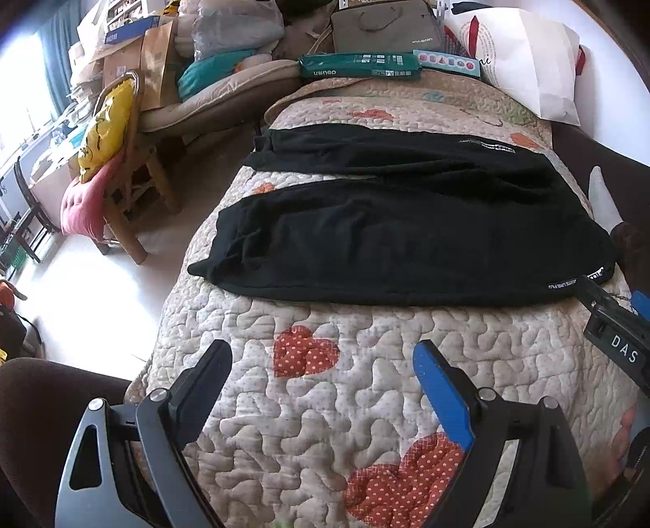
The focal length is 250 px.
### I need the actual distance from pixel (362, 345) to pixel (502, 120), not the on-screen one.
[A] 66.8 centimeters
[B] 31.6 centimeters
[A]

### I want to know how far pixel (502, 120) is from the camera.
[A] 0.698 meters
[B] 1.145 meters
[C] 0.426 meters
[C]

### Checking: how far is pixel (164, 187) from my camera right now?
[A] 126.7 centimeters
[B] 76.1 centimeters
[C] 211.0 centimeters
[B]

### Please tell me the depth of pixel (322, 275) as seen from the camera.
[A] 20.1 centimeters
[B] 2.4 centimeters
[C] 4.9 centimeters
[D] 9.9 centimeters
[A]

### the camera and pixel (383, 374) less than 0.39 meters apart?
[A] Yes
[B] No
[A]

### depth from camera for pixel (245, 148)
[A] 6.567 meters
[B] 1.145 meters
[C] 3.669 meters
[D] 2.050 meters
[B]

